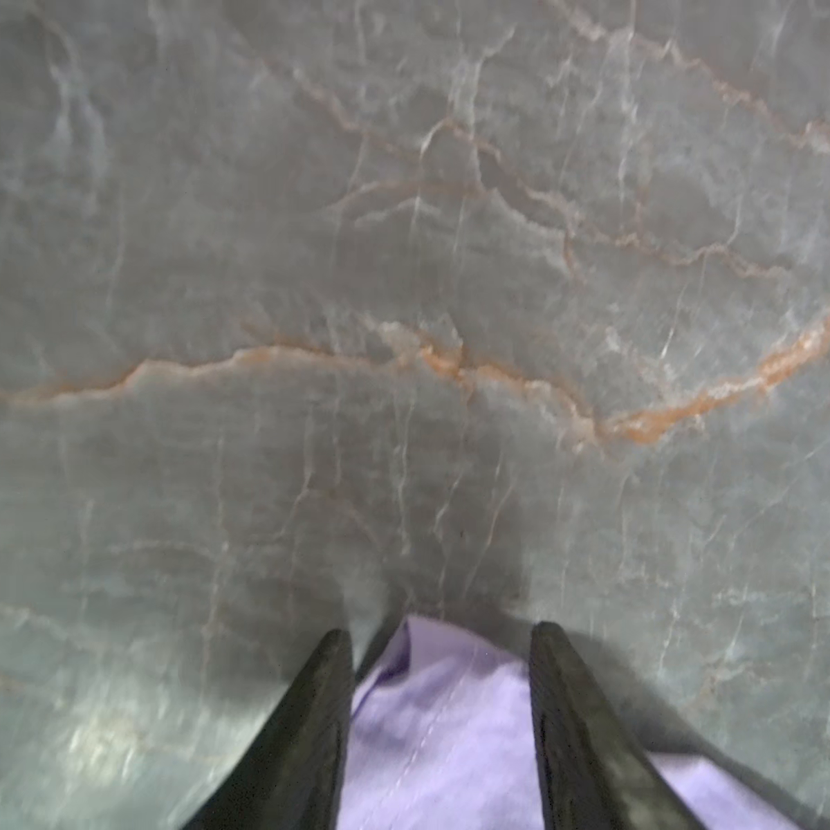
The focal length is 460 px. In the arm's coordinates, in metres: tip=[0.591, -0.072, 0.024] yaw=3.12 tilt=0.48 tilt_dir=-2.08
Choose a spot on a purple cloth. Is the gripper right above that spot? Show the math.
Purple cloth: pixel (440, 748)
Where the gripper would land: (433, 647)
Error right in the picture: about 0.001 m
Error up in the picture: about -0.020 m
Picture right, in the arm's axes = (cos(yaw), sin(yaw)) = (cos(3.12), sin(3.12)) = (-1.000, 0.022)
Picture up, in the arm's axes = (-sin(yaw), cos(yaw)) = (-0.022, -1.000)
Move = error right * picture right + error up * picture up = 0.001 * (-1.000, 0.022) + (-0.020) * (-0.022, -1.000) = (-0.001, 0.020) m
New position = tip + move = (0.591, -0.072) + (-0.001, 0.020) = (0.590, -0.052) m
Distance to move = sqrt((-0.001)^2 + 0.020^2) = 0.02002 m
Lined up (within 0.02 m)? 0.02002 >= 0.02, so no
